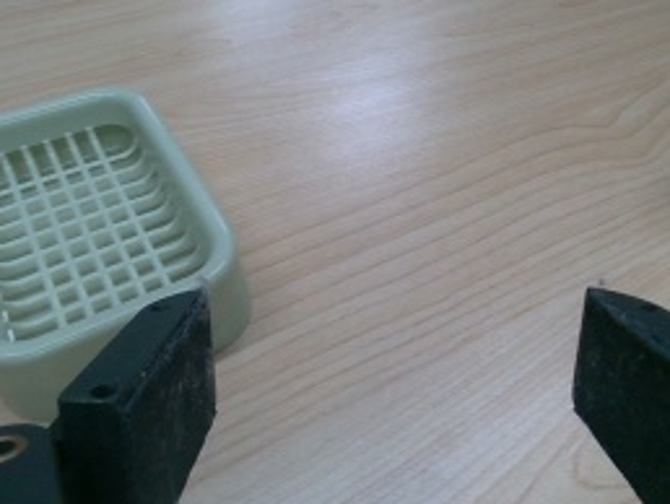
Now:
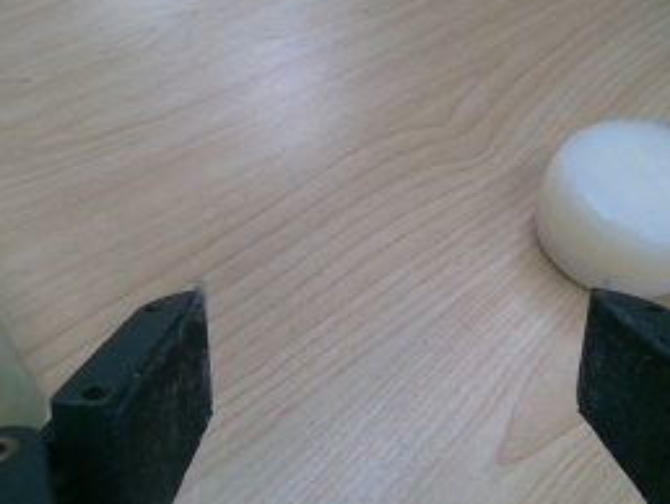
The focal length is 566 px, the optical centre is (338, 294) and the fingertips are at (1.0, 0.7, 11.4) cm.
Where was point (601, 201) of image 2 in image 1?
out of view
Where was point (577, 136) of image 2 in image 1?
out of view
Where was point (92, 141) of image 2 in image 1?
[286, 97]
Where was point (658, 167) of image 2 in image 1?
out of view
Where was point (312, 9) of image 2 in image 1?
[481, 16]
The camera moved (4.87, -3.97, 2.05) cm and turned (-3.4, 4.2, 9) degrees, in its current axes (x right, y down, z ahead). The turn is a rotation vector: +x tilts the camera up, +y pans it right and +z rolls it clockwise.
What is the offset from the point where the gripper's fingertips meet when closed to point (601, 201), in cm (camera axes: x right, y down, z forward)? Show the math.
Same point in image 1: out of view, so can't triangulate
Depth by eye ≈ 18.6 cm
Right of the camera = (x − centre x) × depth / focal length = (601 − 338) × 18.6 / 566 = 8.6 cm
Down from the camera = (y − centre y) × depth / focal length = (201 − 294) × 18.6 / 566 = -3.1 cm
Offset = (right, down, depth) − fingertips = (8.6, -3.1, 18.6) − (1.0, 0.7, 11.4) = (7.6, -3.8, 7.2) cm
Is that point where the fingertips would close? no
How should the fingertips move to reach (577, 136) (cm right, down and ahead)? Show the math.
Same point in image 1: out of view, so can't triangulate
Depth by eye ≈ 20.7 cm
Right of the camera = (x − centre x) × depth / focal length = (577 − 338) × 20.7 / 566 = 8.7 cm
Down from the camera = (y − centre y) × depth / focal length = (136 − 294) × 20.7 / 566 = -5.8 cm
Offset = (right, down, depth) − fingertips = (8.7, -5.8, 20.7) − (1.0, 0.7, 11.4) = (7.7, -6.5, 9.3) cm
Is that point where the fingertips would close? no
